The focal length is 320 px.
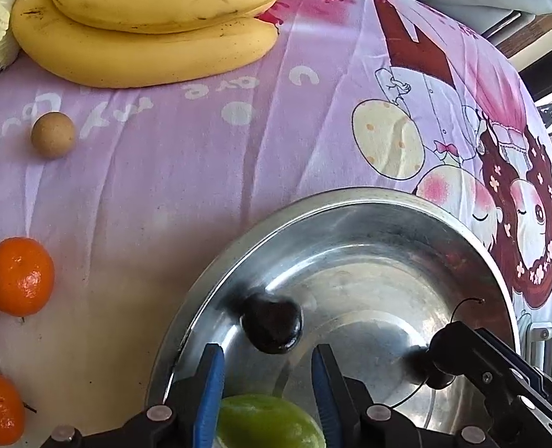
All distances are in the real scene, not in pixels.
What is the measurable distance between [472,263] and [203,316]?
0.161 meters

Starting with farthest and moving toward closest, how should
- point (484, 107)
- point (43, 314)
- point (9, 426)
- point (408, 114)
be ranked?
1. point (484, 107)
2. point (408, 114)
3. point (43, 314)
4. point (9, 426)

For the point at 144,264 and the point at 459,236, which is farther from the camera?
the point at 459,236

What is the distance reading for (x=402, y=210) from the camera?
159 mm

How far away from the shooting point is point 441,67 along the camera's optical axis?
257 mm

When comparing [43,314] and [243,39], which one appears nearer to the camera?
[43,314]

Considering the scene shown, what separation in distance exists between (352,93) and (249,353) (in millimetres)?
176

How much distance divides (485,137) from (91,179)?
309 millimetres

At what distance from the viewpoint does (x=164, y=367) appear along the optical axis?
107 mm

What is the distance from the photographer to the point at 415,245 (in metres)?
0.176

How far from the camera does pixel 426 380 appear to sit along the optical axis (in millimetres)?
163

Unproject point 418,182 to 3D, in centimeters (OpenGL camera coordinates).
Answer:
(9.3, 2.9, -19.5)

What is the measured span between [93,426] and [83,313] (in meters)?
0.057

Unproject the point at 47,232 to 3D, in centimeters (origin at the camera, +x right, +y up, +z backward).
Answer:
(-11.4, 0.0, -13.1)

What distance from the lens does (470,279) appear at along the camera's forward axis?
177 mm

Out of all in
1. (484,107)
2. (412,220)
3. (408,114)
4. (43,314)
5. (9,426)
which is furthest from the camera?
(484,107)

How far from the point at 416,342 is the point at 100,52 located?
0.250 meters

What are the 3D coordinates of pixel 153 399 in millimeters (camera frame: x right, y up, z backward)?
(-47, -65, -102)

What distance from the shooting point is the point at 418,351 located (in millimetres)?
174

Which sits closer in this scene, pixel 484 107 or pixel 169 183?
pixel 169 183

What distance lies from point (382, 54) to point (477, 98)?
4.67 inches

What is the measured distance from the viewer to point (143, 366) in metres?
0.129

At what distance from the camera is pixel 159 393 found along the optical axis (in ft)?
0.338
